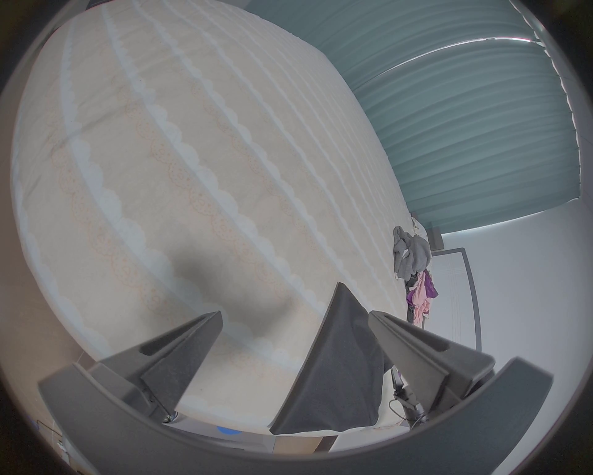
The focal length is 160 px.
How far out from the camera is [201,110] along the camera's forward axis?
128 mm

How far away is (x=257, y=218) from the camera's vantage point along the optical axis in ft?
0.523

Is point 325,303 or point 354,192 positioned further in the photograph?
point 354,192

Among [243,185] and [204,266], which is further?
[243,185]

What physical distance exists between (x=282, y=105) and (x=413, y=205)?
1.793 m

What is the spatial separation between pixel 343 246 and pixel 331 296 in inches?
3.52

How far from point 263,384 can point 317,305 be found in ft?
0.369

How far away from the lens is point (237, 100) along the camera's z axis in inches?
6.41

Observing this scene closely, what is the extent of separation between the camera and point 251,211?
0.513 feet

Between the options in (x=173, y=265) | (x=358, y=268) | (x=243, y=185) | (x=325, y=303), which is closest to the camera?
(x=173, y=265)

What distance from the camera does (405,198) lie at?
1.471 m

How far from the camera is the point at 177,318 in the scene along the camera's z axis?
3.65 inches

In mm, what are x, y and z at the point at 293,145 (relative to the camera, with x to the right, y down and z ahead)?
(-4, -141, 223)

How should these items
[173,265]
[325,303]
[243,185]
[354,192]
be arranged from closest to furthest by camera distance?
1. [173,265]
2. [243,185]
3. [325,303]
4. [354,192]

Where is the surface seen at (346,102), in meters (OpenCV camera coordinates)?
(0.235, -0.626, 0.582)

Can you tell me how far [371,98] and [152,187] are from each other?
5.487 ft

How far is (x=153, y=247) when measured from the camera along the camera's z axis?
0.091m

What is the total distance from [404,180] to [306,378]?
176.7cm

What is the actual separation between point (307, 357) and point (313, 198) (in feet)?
0.707

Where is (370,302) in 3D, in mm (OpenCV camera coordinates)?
(160, 140, 311)

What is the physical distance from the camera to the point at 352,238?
0.966 feet

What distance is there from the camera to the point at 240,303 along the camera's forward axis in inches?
5.14

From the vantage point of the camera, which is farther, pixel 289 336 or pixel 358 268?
pixel 358 268
